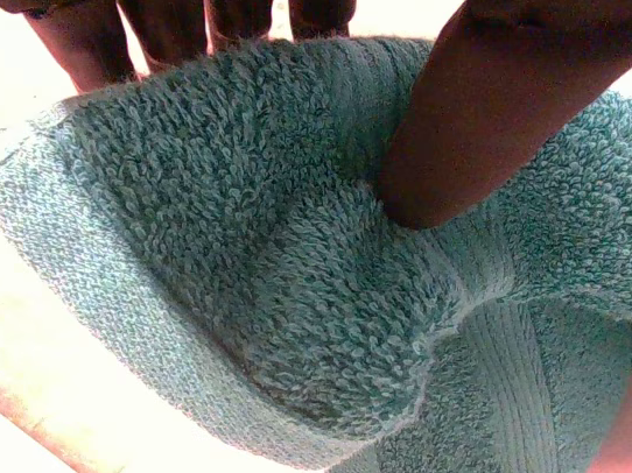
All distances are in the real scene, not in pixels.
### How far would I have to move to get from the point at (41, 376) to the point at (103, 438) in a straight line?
Close to 127 mm.

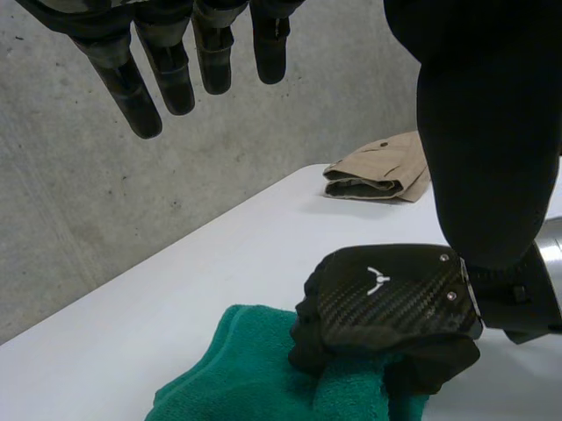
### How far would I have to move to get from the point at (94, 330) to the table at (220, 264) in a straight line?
Close to 210 mm.

